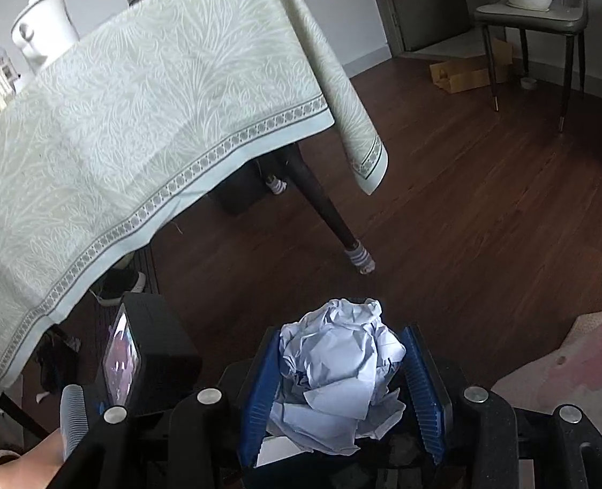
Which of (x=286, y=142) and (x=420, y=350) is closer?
(x=420, y=350)

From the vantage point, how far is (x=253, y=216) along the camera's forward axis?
1.189 m

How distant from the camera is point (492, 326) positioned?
58.9cm

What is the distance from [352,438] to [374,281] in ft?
2.366

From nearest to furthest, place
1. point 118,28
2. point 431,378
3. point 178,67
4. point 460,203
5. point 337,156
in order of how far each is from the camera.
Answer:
1. point 431,378
2. point 118,28
3. point 178,67
4. point 460,203
5. point 337,156

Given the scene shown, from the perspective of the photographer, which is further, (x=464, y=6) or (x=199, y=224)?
(x=464, y=6)

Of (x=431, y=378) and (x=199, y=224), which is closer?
(x=431, y=378)

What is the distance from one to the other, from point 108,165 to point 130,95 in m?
0.090

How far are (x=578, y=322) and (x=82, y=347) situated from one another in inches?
63.52

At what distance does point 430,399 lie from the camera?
0.073 meters

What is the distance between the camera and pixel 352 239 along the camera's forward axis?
0.758m

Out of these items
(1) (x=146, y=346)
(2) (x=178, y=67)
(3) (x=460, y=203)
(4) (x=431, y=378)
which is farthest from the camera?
(3) (x=460, y=203)

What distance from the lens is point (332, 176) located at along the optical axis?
1.174 m

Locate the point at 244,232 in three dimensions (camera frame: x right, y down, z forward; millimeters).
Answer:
(-198, -43, 1145)

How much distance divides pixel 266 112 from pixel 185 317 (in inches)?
29.38

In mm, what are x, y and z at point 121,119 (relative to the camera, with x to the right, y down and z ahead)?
(-229, -154, 348)

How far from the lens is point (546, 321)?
1.757 feet

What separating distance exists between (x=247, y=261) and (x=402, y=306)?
1.690ft

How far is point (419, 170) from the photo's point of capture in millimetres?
1017

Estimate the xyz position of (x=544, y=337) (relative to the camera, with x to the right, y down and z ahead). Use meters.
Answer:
(0.491, 0.192, 0.517)

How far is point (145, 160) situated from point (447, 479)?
0.686m

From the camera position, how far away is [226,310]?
0.925m

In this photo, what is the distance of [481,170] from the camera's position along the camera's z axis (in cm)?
90.5
